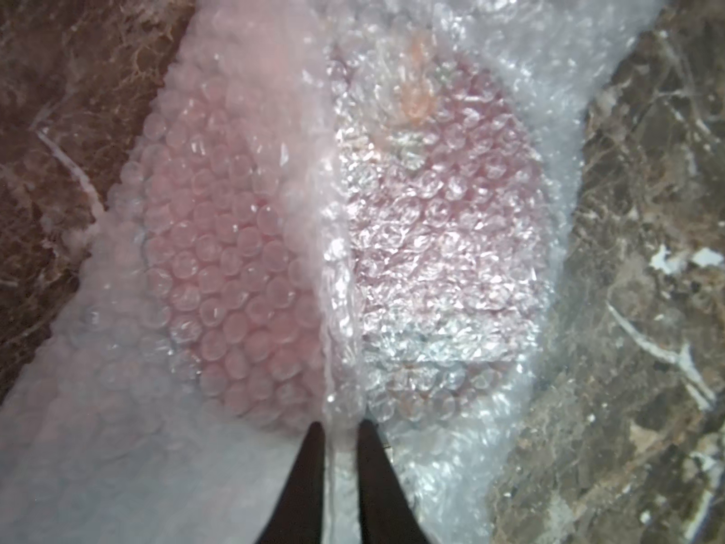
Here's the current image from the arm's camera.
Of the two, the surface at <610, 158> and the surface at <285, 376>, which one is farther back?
surface at <610, 158>
